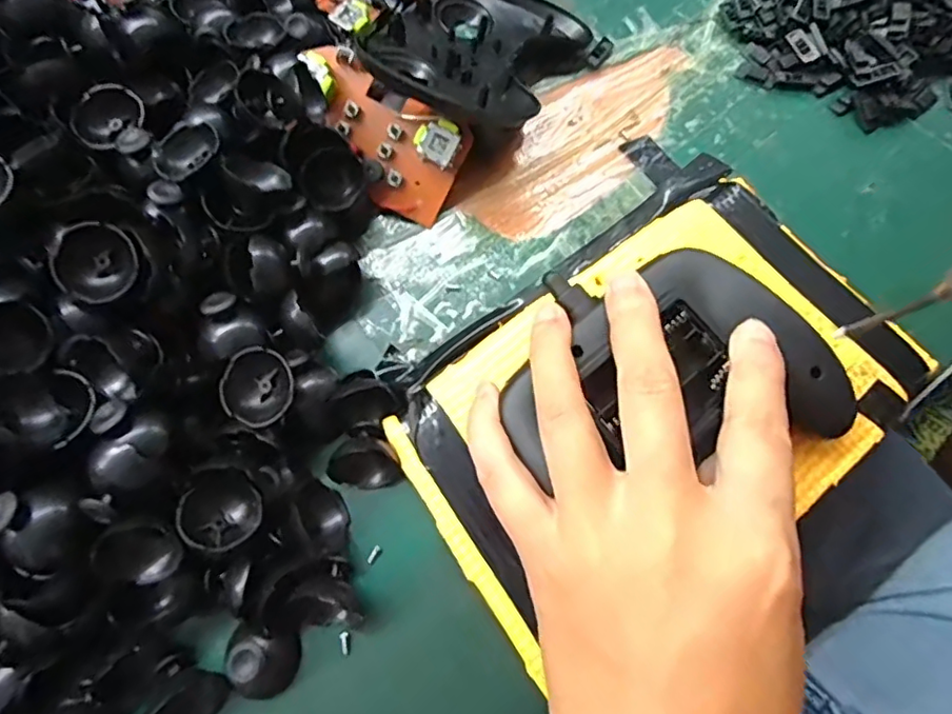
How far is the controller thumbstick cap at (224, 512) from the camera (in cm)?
20.7
